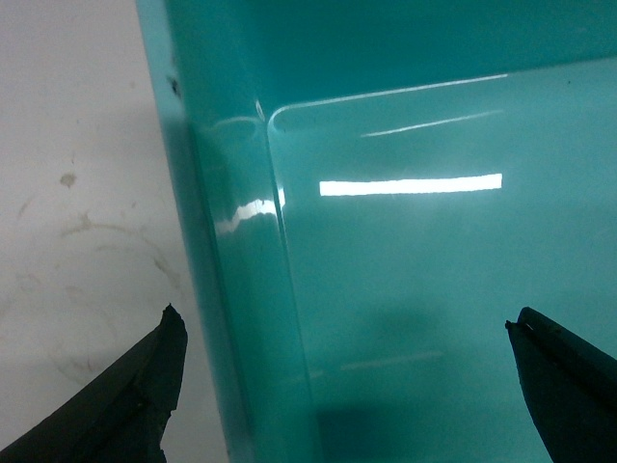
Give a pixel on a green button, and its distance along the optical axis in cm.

I don't see the green button anywhere in the frame.

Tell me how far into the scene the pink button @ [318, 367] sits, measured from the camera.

I can't spot any pink button.

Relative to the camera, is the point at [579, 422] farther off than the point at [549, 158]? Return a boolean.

false

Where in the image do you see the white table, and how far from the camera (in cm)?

[77, 175], 15.3 cm

